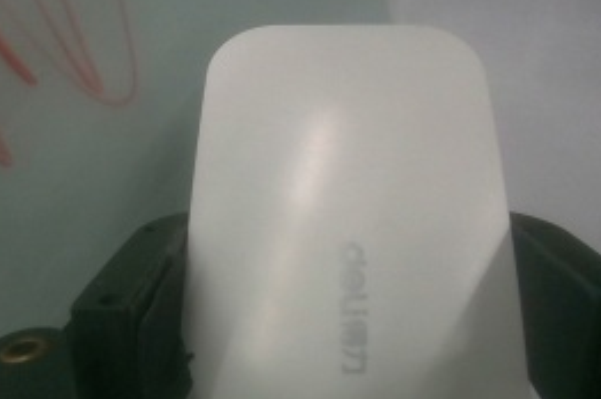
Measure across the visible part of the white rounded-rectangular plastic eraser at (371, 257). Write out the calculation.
True size ≈ 5.6 cm
Edges: (189, 257), (512, 257)
Size in the image = 512 - 189 = 323 px
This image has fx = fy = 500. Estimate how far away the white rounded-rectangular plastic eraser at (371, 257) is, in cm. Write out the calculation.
Distance from the camera = focal length × true size / size in the image = 500 × 5.6 / 323 = 8.7 cm
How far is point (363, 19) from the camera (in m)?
0.230
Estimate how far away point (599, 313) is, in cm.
6.7
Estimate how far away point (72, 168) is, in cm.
12.0
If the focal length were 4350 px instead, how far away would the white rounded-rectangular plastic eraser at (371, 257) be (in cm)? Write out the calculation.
Distance from the camera = focal length × true size / size in the image = 4350 × 5.6 / 323 = 75.4 cm
